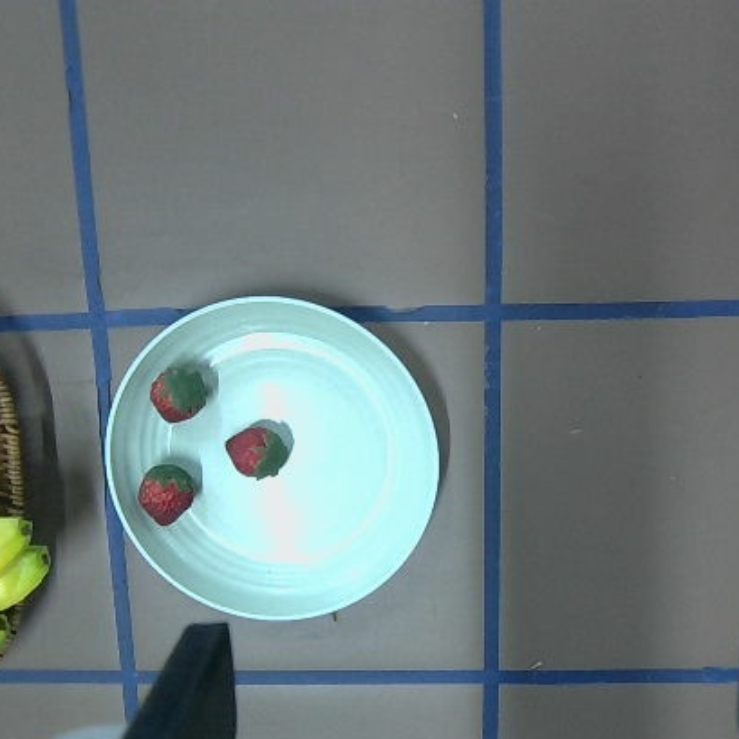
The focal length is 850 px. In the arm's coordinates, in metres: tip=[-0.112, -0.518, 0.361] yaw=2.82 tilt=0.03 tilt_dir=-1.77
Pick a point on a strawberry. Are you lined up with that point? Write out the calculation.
Strawberry: at (167, 488)
Spot straight below the gripper: (459, 390)
Error right in the picture ≈ -0.170 m
Error up in the picture ≈ -0.052 m
Picture right, in the arm's axes = (cos(yaw), sin(yaw)) = (cos(2.82), sin(2.82)) = (-0.949, 0.316)
Picture up, in the arm's axes = (-sin(yaw), cos(yaw)) = (-0.316, -0.949)
Move = error right × picture right + error up × picture up = -0.170 × (-0.949, 0.316) + (-0.052) × (-0.316, -0.949) = (0.178, -0.004) m
New position = tip + move = (-0.112, -0.518) + (0.178, -0.004) = (0.066, -0.522) m
Length of the move = √(0.178² + (-0.004)²) = 0.178 m
Lined up (within 0.02 m)? 0.178 ≥ 0.02, so no
